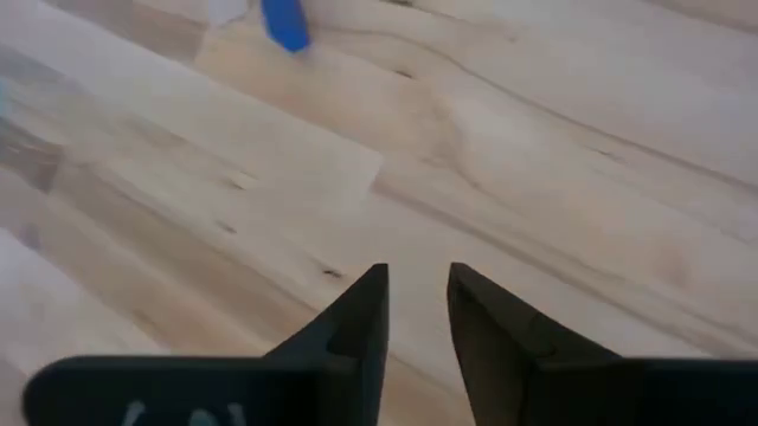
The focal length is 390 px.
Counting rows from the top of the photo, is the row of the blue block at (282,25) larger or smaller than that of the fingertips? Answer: smaller
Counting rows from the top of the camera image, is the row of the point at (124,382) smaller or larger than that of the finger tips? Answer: larger
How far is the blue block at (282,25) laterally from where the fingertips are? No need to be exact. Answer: left: 7cm
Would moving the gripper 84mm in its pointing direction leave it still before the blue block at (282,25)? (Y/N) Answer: Y
